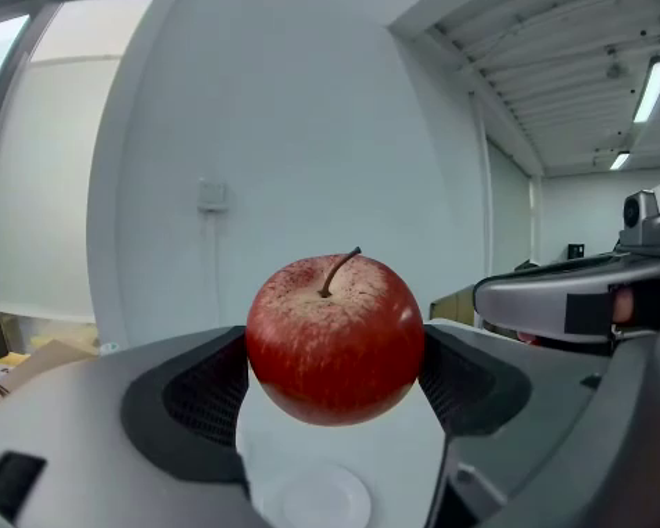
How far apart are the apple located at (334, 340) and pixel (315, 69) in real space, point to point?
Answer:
92.7 centimetres
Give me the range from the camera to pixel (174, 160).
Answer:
45.2 centimetres
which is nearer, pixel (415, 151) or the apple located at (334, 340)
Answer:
the apple located at (334, 340)
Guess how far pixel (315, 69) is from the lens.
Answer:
59.0 centimetres
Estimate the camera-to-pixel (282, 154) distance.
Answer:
60.4 centimetres
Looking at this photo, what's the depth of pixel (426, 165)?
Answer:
97.0 centimetres
